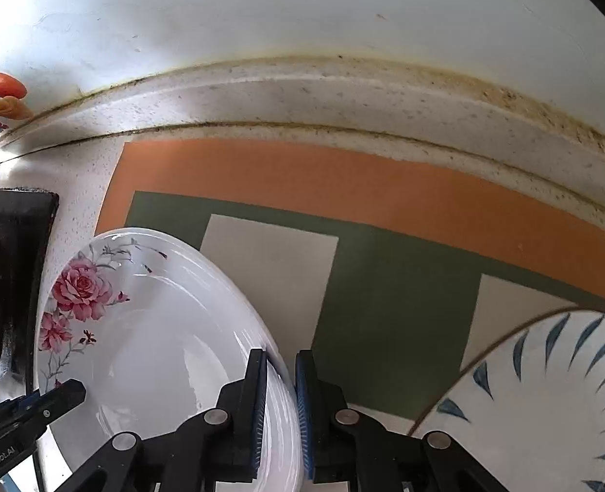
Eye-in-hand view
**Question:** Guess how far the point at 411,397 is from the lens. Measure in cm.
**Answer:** 12.2 centimetres.

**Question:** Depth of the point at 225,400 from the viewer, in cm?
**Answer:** 8.7 centimetres.

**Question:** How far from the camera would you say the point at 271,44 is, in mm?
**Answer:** 122 millimetres.

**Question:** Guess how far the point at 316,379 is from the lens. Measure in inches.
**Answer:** 3.8 inches.

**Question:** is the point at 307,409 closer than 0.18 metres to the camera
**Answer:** Yes.

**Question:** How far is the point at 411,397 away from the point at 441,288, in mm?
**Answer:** 53 millimetres.

